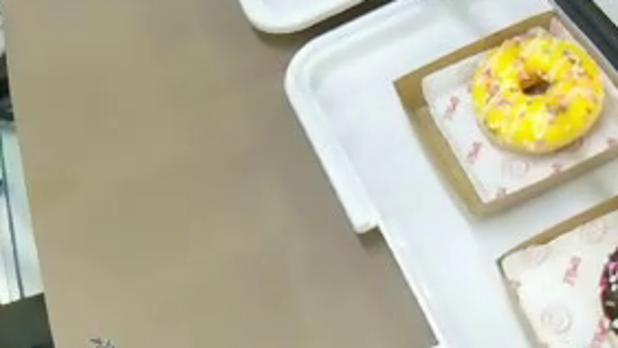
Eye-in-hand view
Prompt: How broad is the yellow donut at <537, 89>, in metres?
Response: 0.094 metres.

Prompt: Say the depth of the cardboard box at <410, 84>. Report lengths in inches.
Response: 22.9 inches.

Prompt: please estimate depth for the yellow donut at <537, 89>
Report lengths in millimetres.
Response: 565 millimetres.

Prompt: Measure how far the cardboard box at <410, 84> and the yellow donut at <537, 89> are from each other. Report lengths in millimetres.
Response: 94 millimetres.

